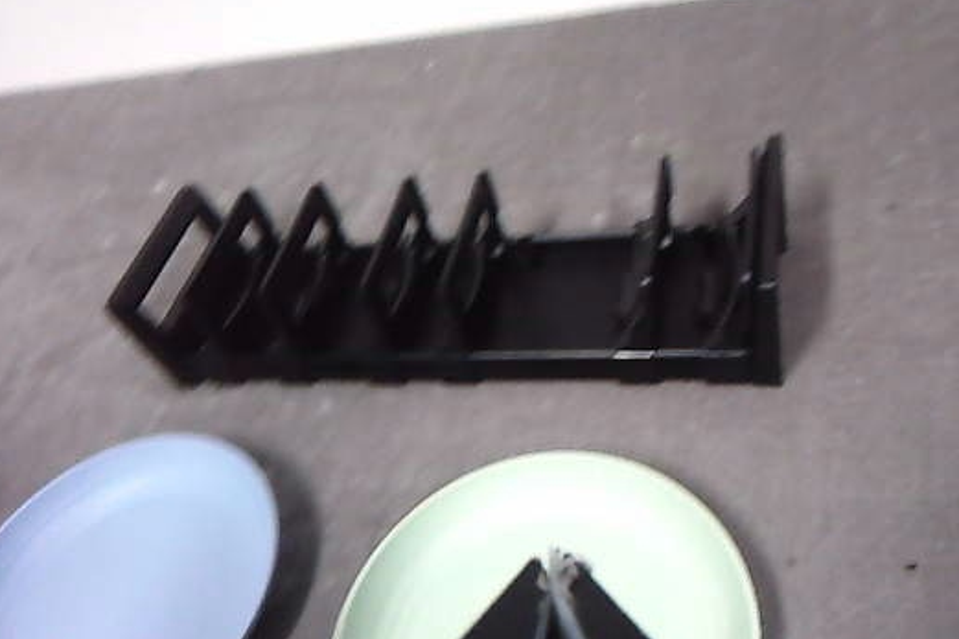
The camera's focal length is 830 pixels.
Operator: Starting from the current fingertip position, how should the arm move in the gripper frame to reach the plate at (107, 604)?
Robot: 25.4 centimeters left / 19.5 centimeters down / 28.4 centimeters forward
